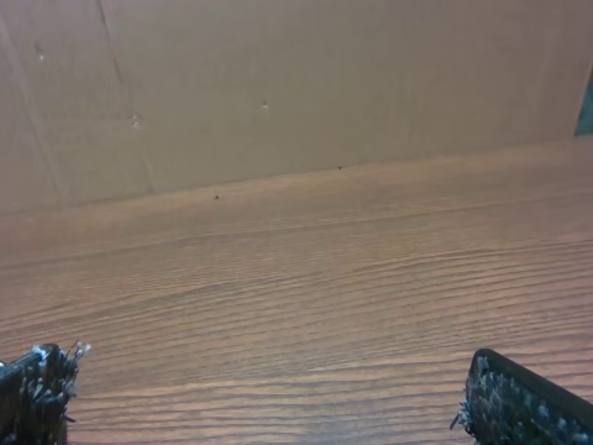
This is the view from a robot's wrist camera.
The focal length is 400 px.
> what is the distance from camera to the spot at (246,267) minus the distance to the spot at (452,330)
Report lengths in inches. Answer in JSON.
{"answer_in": 4.0}
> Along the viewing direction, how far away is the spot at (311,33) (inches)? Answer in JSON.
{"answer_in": 21.3}
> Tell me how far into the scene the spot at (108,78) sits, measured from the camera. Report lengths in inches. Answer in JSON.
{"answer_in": 21.4}
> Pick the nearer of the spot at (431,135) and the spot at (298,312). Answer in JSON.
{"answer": "spot at (298,312)"}
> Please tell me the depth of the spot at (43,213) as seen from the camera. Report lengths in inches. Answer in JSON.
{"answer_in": 23.9}
